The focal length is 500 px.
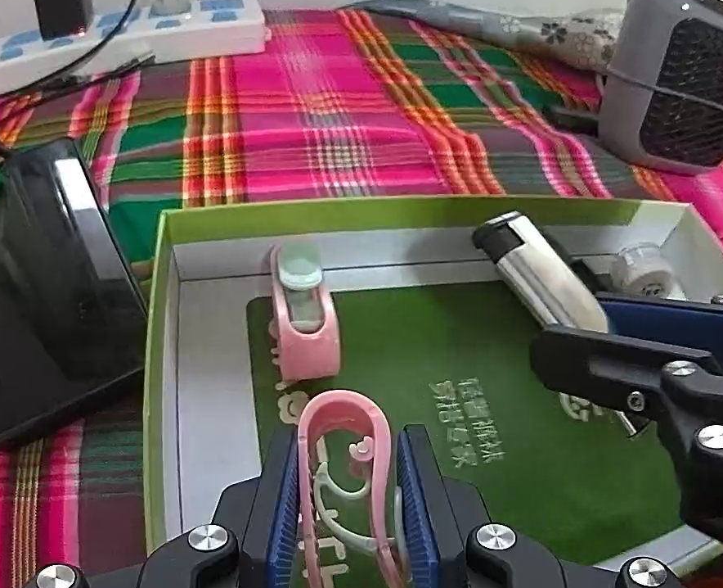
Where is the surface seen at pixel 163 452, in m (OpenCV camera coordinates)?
(-0.052, 0.041, 0.121)

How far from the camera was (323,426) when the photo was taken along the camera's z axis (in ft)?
0.390

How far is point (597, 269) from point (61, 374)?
22.5cm

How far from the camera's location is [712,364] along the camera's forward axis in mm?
95

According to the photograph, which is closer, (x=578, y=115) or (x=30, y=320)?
(x=30, y=320)

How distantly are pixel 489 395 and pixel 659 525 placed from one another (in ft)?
0.261

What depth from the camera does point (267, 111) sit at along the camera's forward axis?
0.896 feet

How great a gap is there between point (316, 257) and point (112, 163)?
0.134 meters

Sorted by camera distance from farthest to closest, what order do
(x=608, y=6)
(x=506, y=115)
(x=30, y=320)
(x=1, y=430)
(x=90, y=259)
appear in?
(x=608, y=6), (x=506, y=115), (x=90, y=259), (x=30, y=320), (x=1, y=430)

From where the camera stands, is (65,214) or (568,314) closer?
(568,314)

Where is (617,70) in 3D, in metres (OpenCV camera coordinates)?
(0.157, -0.138, 0.259)

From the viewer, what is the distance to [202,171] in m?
0.227

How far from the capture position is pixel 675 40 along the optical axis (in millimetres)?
222

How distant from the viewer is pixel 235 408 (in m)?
0.153

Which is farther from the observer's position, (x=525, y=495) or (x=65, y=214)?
(x=65, y=214)

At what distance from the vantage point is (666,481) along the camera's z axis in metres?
0.151

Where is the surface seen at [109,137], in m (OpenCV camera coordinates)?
(-0.137, -0.087, 0.243)

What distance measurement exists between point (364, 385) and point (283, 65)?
25.4cm

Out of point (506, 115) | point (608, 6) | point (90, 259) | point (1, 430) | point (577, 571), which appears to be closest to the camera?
point (577, 571)

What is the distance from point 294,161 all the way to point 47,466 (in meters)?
0.175

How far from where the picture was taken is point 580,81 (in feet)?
1.254

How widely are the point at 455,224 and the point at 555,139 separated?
5.57 inches

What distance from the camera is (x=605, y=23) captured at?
0.431 m
